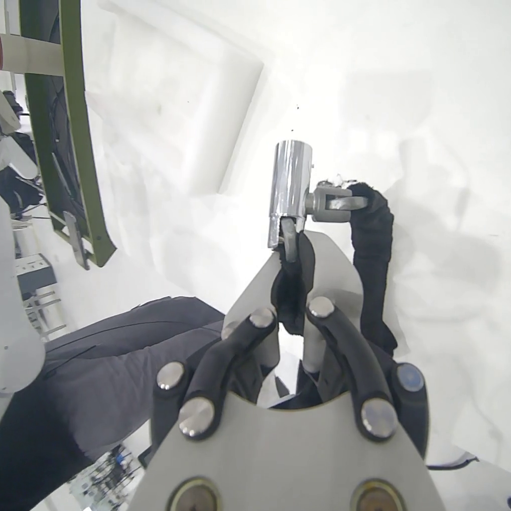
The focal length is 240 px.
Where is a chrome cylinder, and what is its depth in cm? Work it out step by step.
Pixel: (291, 164)
Edge pixels: (271, 193), (306, 196)
Size in the image = sqrt((306 - 271)**2 + (196 - 193)**2) = 35 px
Real size ~ 1.7 cm
Depth = focal length * real size / size in the image = 240 * 1.7 / 35 = 11.7 cm
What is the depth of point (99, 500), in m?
3.917
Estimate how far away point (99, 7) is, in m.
0.325
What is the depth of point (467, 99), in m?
0.163
